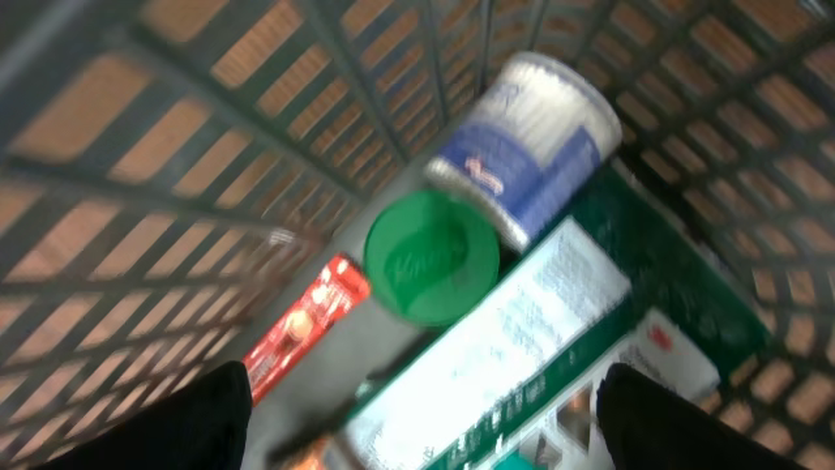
Query: Is advancing the gripper 0.07 metres too little to take its fingertips up to the green lid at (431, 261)? Write 1 for yes and 0 for no.
Result: 1
Query: can you tell me if the green lid is down or up from the blue-and-white container at (529, 145) in the picture?
Result: Down
Query: Regarding the picture, is the red packet down or up from the blue-and-white container at (529, 145)?
Result: Down
Query: In the wrist camera image, does the red packet need to be moved right or left to be at the blue-and-white container at (529, 145)?
Result: Right
Query: Moving forward 0.2 metres, would the gripper's fingertips go farther than the blue-and-white container at (529, 145)? Write 1 for yes and 0 for no.
Result: 1
